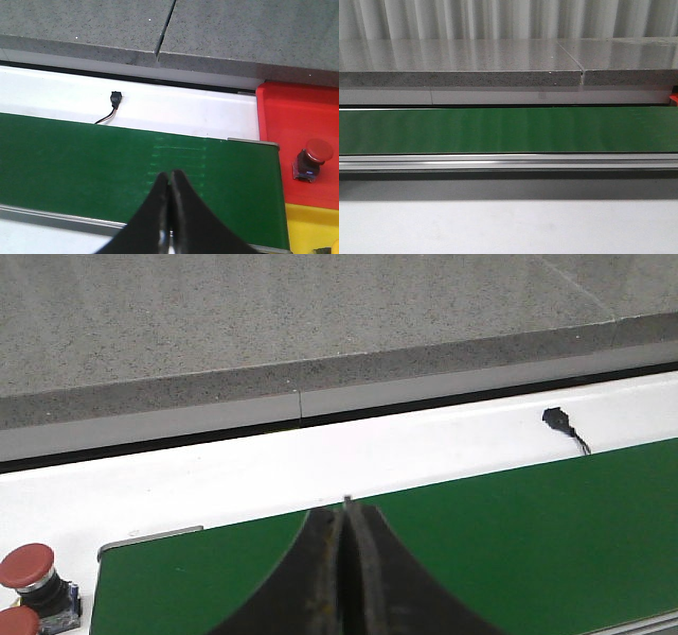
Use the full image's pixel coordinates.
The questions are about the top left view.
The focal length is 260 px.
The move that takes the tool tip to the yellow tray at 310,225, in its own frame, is 0.203 m right, 0.202 m down and 0.198 m forward.
